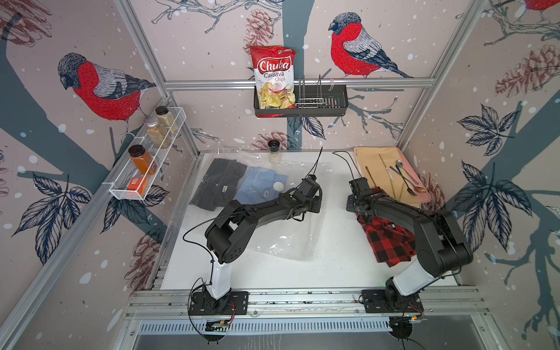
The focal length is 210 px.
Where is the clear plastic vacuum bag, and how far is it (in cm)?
(252, 177), 105.3 cm
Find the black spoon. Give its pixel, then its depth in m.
(410, 191), 1.050 m
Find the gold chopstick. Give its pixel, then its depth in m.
(391, 179), 1.093 m
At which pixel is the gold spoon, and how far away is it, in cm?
(367, 170), 114.0 cm
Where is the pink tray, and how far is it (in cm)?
(419, 190), 103.5 cm
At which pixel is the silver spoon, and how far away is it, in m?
(399, 164), 1.157 m
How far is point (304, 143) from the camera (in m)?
1.262
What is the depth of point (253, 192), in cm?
101.7
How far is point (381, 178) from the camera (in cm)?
110.1
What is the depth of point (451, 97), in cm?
99.5
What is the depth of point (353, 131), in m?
1.226
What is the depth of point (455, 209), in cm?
87.4
